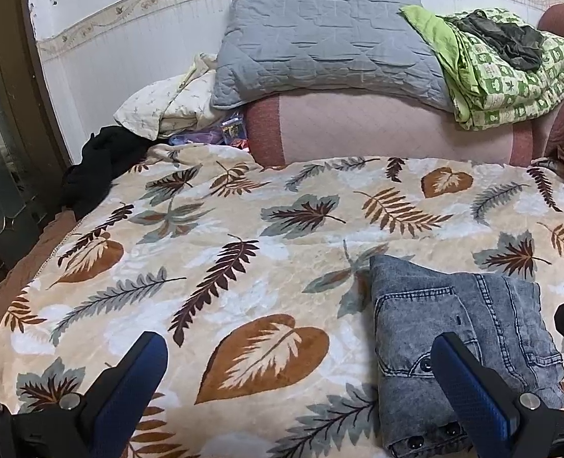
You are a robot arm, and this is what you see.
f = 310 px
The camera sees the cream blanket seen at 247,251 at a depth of 50.1 cm.
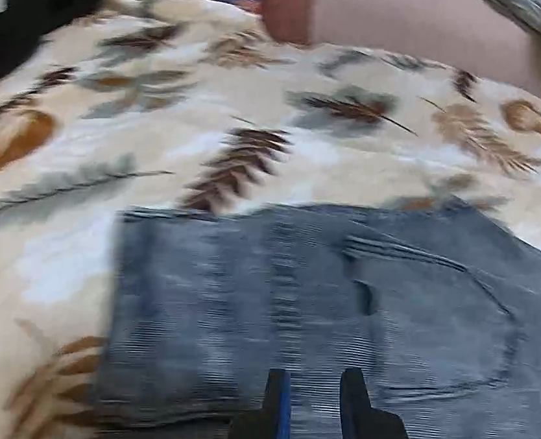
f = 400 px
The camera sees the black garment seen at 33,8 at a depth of 53.0 cm.
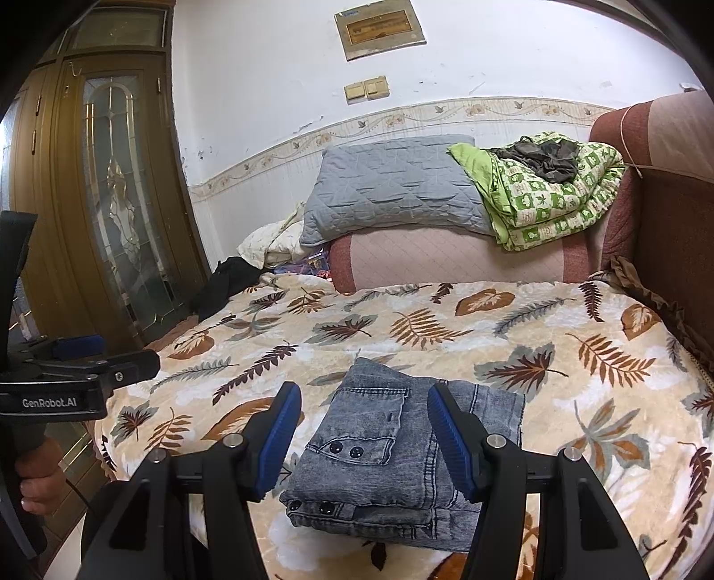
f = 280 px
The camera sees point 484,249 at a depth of 66.3 cm.
